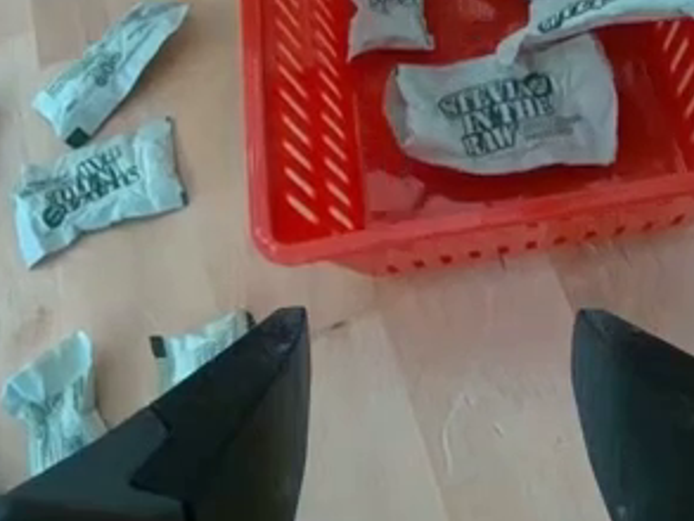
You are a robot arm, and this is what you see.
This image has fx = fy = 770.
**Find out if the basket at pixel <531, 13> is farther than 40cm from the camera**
Nope.

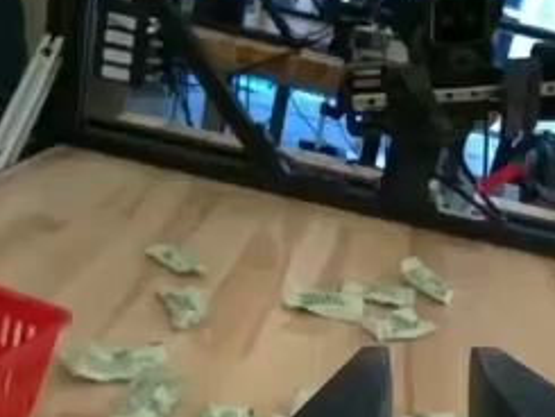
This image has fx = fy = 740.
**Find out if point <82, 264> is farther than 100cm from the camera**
Nope.

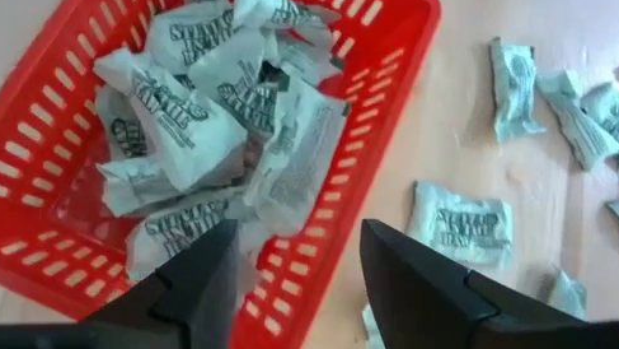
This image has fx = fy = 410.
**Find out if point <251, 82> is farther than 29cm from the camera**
Nope.

